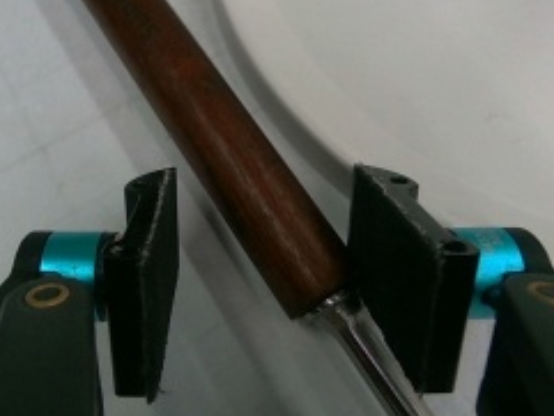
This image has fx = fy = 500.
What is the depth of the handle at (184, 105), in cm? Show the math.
True size ≈ 1.6 cm
Edges: (161, 121), (222, 80)
Apparent size = sqrt((222 - 161)^2 + (121 - 80)^2) = 73 px
Depth = focal length * true size / apparent size = 500 * 1.6 / 73 = 11.0 cm
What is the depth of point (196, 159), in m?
0.101
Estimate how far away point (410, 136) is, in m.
0.103
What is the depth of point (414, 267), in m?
0.069
